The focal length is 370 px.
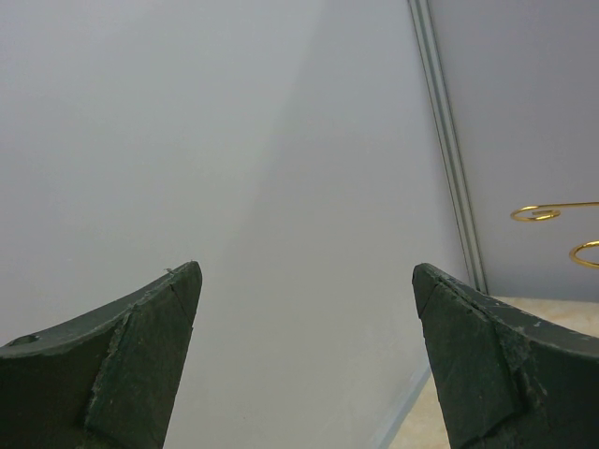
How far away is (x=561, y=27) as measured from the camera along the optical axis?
24.48 inches

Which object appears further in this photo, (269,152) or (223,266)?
(269,152)

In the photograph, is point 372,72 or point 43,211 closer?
point 43,211

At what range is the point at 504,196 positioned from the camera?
2.548ft

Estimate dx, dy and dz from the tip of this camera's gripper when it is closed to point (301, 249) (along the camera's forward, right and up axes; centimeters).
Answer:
(32.1, -0.4, -1.2)

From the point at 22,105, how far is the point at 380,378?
55.9 cm

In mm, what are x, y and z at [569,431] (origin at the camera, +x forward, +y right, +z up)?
(64, 47, -36)

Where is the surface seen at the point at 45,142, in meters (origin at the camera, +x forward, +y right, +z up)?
(0.273, -0.196, 0.062)

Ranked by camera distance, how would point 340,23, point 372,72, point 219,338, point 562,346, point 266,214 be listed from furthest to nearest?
1. point 372,72
2. point 340,23
3. point 266,214
4. point 219,338
5. point 562,346

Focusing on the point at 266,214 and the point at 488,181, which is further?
the point at 488,181

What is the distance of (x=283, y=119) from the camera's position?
45.9 cm

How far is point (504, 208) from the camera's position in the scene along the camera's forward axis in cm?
78.4

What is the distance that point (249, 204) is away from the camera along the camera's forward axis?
413mm

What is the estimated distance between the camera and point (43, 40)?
27.6 cm

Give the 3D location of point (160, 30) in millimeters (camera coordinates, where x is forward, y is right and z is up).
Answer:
(345, -137, 186)

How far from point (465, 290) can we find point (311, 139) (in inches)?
16.17

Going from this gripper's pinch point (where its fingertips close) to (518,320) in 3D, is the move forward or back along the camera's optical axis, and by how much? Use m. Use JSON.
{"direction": "back", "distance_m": 0.062}

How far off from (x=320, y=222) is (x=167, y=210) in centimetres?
21.9

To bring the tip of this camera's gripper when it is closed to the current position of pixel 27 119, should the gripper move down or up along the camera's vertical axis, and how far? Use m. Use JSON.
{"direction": "up", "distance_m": 0.097}

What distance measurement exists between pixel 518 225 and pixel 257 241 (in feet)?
2.057

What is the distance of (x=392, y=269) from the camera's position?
2.061ft

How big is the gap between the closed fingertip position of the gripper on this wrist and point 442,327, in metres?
0.056

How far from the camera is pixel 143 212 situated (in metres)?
0.325

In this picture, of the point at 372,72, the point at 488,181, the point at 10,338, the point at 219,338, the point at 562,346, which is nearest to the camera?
the point at 562,346

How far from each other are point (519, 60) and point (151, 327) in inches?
31.41

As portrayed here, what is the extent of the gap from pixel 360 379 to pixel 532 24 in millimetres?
677

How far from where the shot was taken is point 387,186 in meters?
0.635
